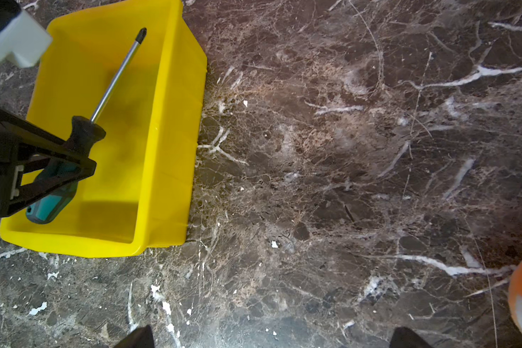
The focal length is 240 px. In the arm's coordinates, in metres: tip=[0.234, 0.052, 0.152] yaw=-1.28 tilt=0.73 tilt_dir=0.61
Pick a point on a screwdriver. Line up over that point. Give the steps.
Screwdriver: at (89, 133)
Going straight down, the gripper lands at: (307, 291)
Gap right in the image ≈ -0.186 m
Gap up in the image ≈ 0.135 m
Image right, in the arm's axes = (cos(yaw), sin(yaw)) = (cos(-1.28), sin(-1.28)) = (0.287, -0.958)
Image up, in the arm's axes = (-sin(yaw), cos(yaw)) = (0.958, 0.287)
Move = gap right × image right + gap up × image up = -0.186 × (0.287, -0.958) + 0.135 × (0.958, 0.287) = (0.076, 0.217) m
New position = tip + move = (0.234, 0.052) + (0.076, 0.217) = (0.310, 0.269) m
Length of the move = √(0.076² + 0.217²) = 0.230 m
Lined up to begin with (within 0.02 m)? 0.230 ≥ 0.02, so no
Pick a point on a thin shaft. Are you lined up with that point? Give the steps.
Thin shaft: at (143, 31)
Going straight down, the gripper lands at: (307, 291)
Gap right in the image ≈ -0.150 m
Gap up in the image ≈ 0.242 m
Image right, in the arm's axes = (cos(yaw), sin(yaw)) = (cos(-1.28), sin(-1.28)) = (0.287, -0.958)
Image up, in the arm's axes = (-sin(yaw), cos(yaw)) = (0.958, 0.287)
Move = gap right × image right + gap up × image up = -0.150 × (0.287, -0.958) + 0.242 × (0.958, 0.287) = (0.189, 0.213) m
New position = tip + move = (0.234, 0.052) + (0.189, 0.213) = (0.423, 0.265) m
Length of the move = √(0.189² + 0.213²) = 0.285 m
Lined up (within 0.02 m)? 0.285 ≥ 0.02, so no
